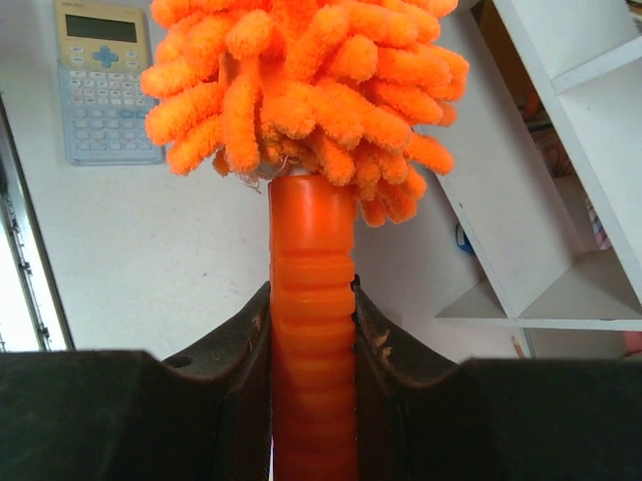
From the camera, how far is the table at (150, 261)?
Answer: 37.9 cm.
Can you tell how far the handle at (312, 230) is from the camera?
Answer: 10.2 cm.
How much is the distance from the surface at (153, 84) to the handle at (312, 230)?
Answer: 5.1 cm.
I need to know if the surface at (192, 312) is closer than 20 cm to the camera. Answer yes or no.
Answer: No.
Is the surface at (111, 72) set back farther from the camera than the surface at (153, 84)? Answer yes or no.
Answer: Yes.
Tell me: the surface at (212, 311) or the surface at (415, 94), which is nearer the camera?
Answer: The surface at (415, 94).
